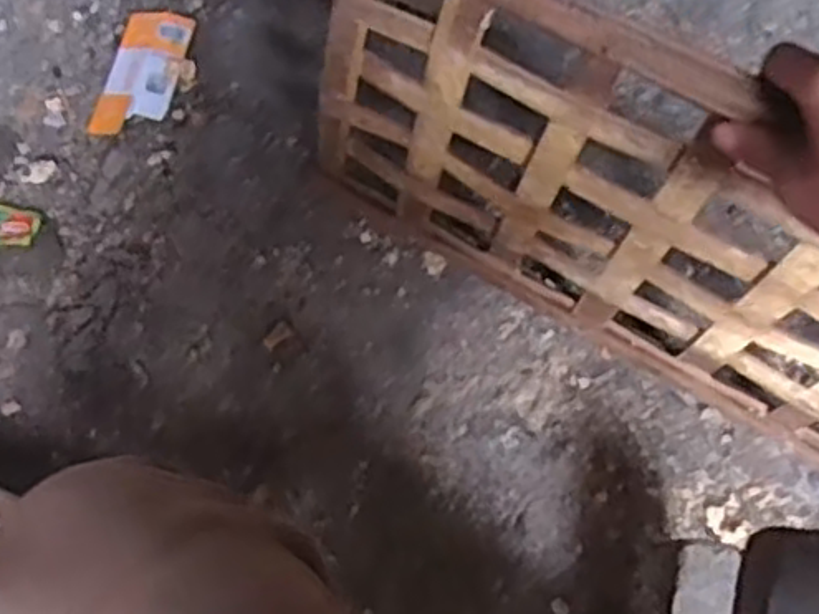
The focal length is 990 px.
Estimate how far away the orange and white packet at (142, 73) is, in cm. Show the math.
Edge pixels: (164, 10), (115, 135)
Physical size ~ 12.0 cm
Apparent size = sqrt((164 - 115)**2 + (135 - 10)**2) = 134 px
Distance = focal length * physical size / apparent size = 990 * 12.0 / 134 = 88.7 cm
